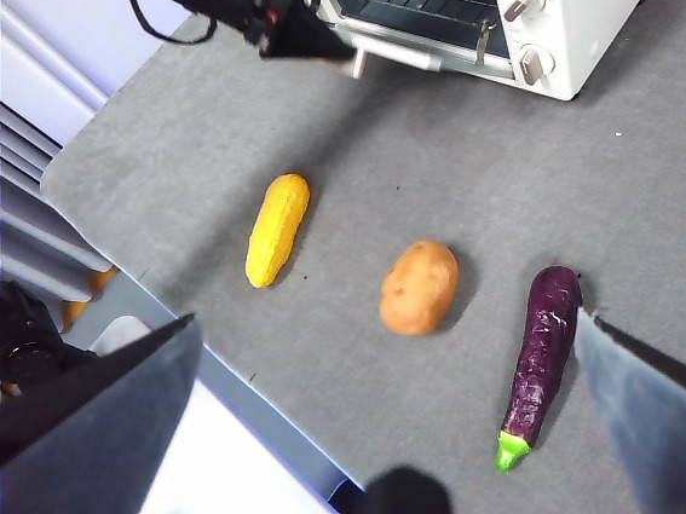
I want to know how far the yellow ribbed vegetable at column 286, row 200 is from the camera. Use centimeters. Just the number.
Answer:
59.6
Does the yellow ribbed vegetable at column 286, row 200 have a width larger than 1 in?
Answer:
Yep
